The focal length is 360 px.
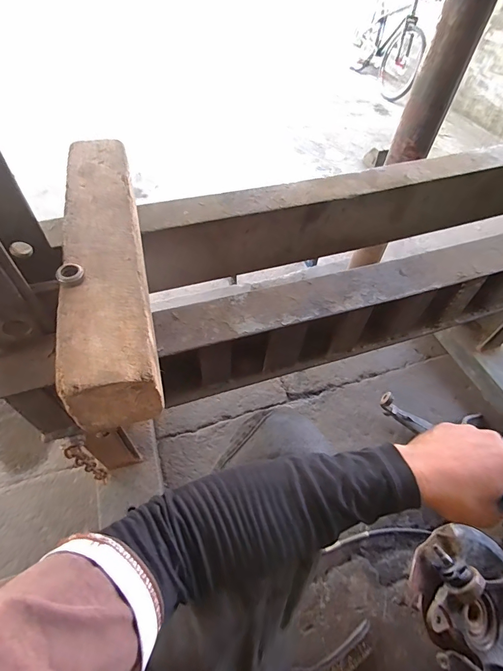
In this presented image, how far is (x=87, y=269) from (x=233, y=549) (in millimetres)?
282

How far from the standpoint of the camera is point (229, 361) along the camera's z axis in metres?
0.47

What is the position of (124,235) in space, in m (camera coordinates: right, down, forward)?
(-0.134, -0.105, 0.379)

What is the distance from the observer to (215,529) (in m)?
0.29

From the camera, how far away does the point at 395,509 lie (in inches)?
11.97

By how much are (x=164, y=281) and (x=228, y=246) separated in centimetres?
11.8

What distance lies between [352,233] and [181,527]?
556 mm

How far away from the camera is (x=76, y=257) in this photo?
35.4 centimetres

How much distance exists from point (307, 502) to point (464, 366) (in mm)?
929

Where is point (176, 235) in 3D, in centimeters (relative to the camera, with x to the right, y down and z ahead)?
(-11.0, -14.7, 53.3)

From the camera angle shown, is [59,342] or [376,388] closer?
[59,342]

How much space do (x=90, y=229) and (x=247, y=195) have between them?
27.6cm

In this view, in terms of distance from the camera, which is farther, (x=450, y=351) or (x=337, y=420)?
(x=450, y=351)

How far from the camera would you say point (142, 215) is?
514 mm

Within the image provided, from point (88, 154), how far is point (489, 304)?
65.1 cm

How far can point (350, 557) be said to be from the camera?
75.7 cm

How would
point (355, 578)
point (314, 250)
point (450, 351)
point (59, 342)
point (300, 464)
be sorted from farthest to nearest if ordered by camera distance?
point (450, 351), point (355, 578), point (314, 250), point (300, 464), point (59, 342)

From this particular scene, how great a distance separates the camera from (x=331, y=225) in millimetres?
626

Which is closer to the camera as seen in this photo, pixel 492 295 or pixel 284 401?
pixel 492 295

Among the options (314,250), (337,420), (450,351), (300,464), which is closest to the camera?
(300,464)

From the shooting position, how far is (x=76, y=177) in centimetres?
44.6

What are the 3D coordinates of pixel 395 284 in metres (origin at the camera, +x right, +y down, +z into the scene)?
(0.187, -0.066, 0.467)

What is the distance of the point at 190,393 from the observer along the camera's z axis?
48.4cm
